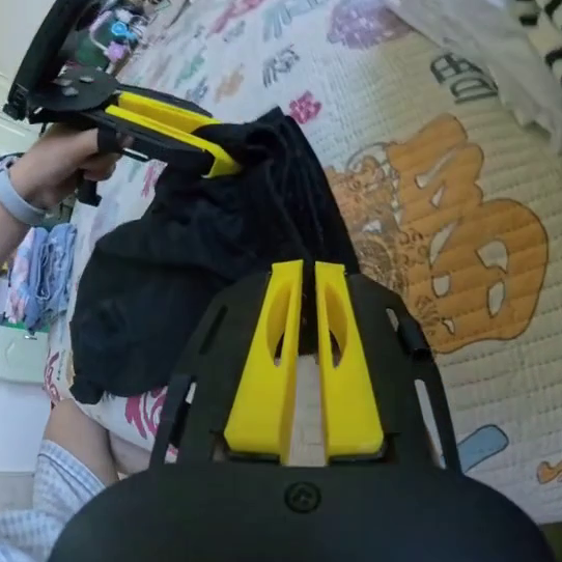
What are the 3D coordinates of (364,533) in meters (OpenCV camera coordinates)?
(0.014, 0.044, 0.039)

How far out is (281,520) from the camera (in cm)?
4.2

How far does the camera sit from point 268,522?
4.2 cm

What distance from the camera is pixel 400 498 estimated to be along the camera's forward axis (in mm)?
43

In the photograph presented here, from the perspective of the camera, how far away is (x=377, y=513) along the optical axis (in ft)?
0.134

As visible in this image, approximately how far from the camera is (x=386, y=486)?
0.147 feet

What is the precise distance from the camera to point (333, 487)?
0.151ft

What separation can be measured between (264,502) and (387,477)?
24 millimetres

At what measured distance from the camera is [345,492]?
0.045 m

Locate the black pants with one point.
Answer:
(193, 255)

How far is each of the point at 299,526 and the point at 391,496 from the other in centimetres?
1.8

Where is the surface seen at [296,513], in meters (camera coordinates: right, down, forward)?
(0.002, 0.042, 0.043)

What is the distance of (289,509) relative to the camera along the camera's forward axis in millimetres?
43
